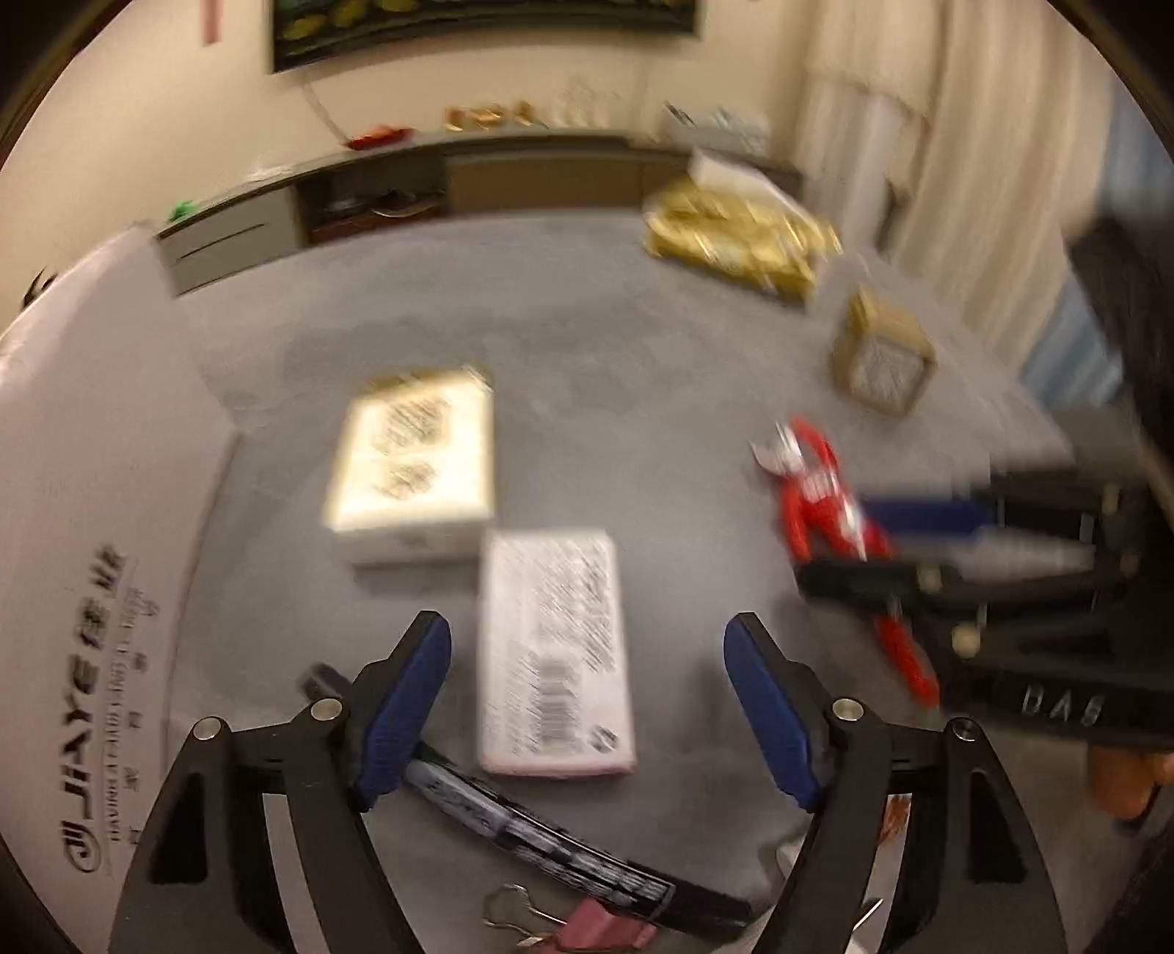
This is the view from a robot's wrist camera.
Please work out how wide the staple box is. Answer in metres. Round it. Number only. 0.04
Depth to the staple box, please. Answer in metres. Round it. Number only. 0.11
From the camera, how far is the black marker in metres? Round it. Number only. 0.08
